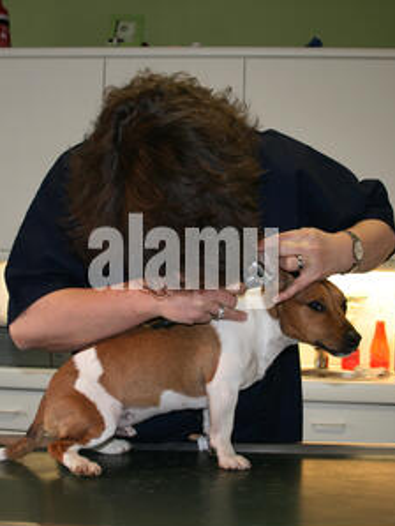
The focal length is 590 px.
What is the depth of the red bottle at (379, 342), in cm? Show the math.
Edges: (380, 320), (379, 369)
Actual size: about 21.4 cm
Apparent size = sqrt((380 - 379)^2 + (369 - 320)^2) = 49 px
Depth = focal length * actual size / apparent size = 590 * 21.4 / 49 = 257.7 cm
